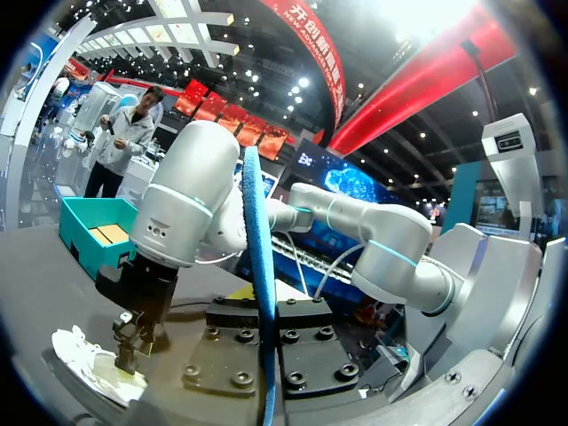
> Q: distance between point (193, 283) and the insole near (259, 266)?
Approximately 74.3 cm
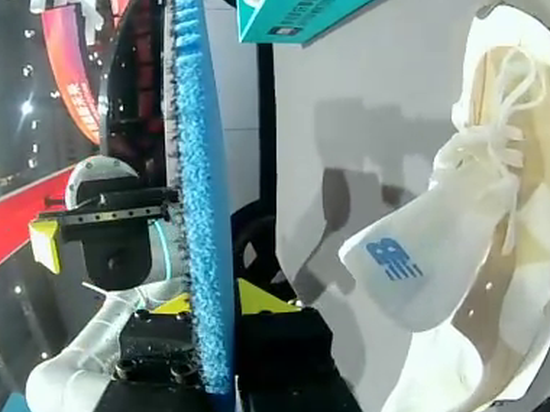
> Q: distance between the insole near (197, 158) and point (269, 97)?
Approximately 266.0 cm
